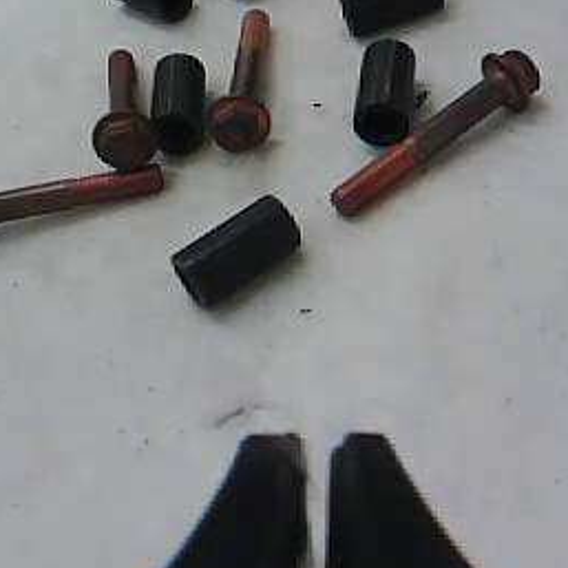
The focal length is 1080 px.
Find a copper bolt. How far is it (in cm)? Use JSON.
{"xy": [242, 120], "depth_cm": 34.3}
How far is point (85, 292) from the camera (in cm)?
32.3
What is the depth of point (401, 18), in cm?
38.3
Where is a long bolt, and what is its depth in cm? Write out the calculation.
Position in the image: (511, 76)
Edges: (353, 216), (531, 59)
Span in the image = sqrt((531 - 353)**2 + (216 - 59)**2) = 237 px
Real span ~ 7.3 cm
Depth = focal length * real span / span in the image = 1080 * 7.3 / 237 = 33.3 cm
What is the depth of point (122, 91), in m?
0.377
